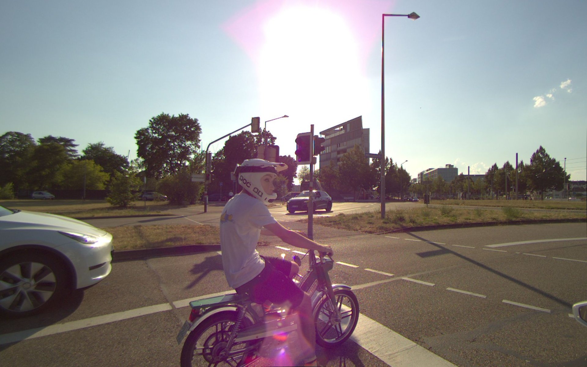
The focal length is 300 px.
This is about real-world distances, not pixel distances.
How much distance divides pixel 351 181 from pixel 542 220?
55.5 meters

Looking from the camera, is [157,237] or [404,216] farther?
[404,216]

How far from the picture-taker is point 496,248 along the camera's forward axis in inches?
293

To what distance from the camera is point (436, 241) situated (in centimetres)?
825

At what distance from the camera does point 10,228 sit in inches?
131

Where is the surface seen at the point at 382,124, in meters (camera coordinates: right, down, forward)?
(4.11, -2.79, 14.25)

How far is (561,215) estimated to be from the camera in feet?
49.5

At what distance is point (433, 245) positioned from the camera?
779 centimetres

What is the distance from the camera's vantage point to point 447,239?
28.3 ft

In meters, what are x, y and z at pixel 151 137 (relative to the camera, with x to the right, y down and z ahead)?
(-33.20, -10.71, 69.20)

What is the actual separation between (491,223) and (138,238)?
13311mm

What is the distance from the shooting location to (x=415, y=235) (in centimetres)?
938

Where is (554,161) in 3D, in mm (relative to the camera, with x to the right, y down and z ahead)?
(68555, -6098, 79857)

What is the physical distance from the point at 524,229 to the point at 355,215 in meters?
6.34

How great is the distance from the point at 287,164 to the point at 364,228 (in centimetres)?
902

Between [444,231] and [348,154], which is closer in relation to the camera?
[444,231]

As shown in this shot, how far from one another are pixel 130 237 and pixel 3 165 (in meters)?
88.3

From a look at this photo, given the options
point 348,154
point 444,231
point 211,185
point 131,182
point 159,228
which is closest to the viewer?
point 159,228

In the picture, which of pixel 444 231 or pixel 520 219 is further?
pixel 520 219

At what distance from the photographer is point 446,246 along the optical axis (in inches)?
300

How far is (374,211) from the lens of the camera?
16034 millimetres

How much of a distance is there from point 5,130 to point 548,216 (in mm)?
98496

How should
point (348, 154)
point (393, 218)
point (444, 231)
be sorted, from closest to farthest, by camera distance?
point (444, 231) → point (393, 218) → point (348, 154)
